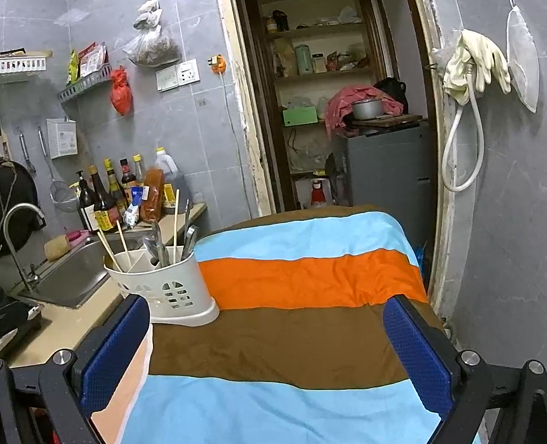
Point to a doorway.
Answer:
(335, 92)

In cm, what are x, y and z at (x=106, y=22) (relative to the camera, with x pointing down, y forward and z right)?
(-83.3, 79.4, -68.9)

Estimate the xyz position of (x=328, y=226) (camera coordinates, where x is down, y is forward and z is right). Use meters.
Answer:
(0.011, 0.666, 0.132)

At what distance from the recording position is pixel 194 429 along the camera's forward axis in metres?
0.25

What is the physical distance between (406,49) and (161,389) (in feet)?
6.25

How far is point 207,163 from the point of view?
100.7 centimetres

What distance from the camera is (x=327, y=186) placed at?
1.98 metres

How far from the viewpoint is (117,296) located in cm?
55.1

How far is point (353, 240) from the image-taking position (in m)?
0.60

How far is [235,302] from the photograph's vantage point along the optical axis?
48.8 cm

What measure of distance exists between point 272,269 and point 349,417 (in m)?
0.35

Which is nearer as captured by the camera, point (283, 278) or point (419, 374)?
point (419, 374)

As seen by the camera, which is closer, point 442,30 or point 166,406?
point 166,406

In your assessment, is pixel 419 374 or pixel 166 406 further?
pixel 166 406

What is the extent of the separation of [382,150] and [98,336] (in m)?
1.35

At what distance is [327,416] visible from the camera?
252 mm

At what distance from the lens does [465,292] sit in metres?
0.98

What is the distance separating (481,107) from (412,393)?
2.985 ft
